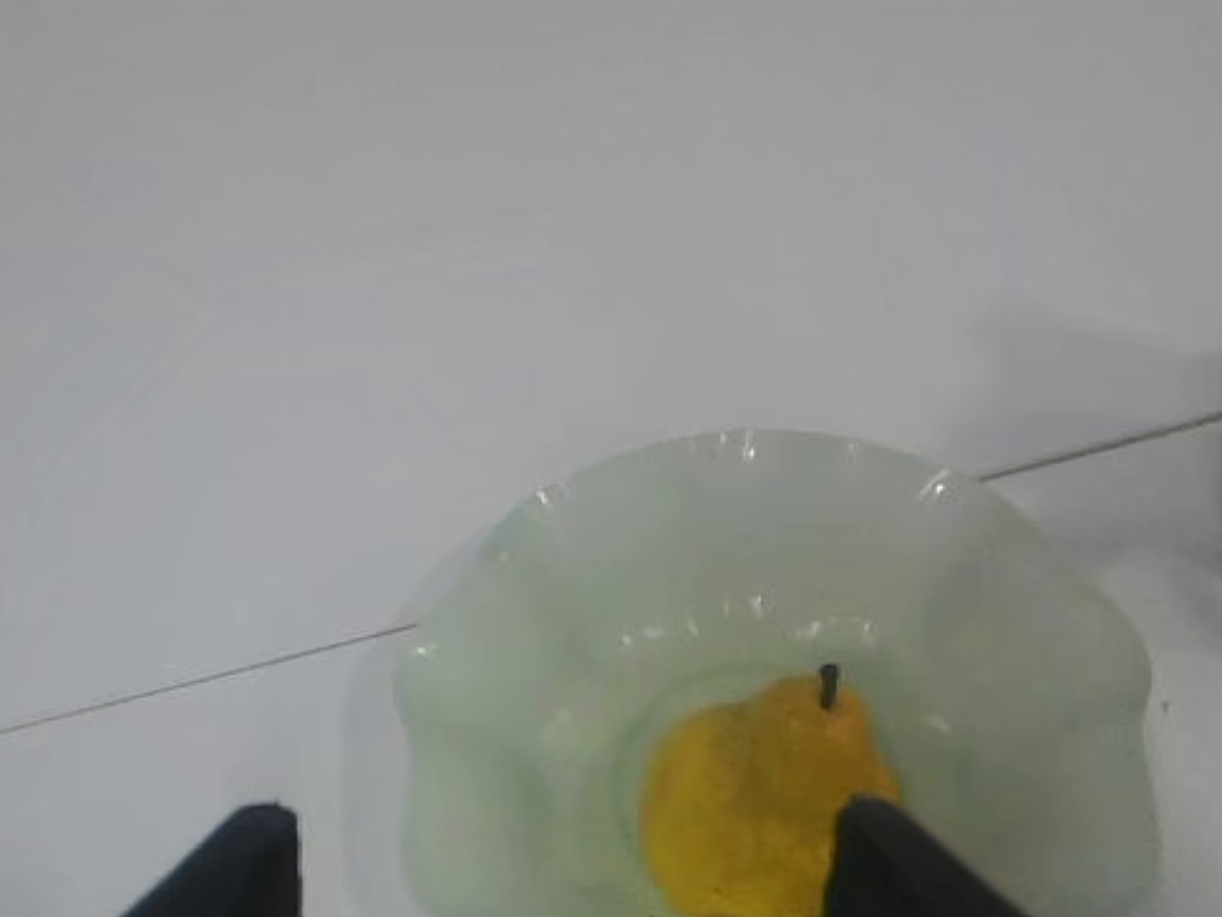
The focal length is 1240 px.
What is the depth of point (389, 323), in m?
0.574
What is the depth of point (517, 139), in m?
0.649
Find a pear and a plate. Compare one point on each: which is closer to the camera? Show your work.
Pear: at (759, 807), depth ≈ 32.6 cm
Plate: at (991, 580), depth ≈ 39.0 cm
Compare the depths: 32.6 < 39.0
Closer: pear
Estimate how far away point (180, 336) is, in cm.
59.0
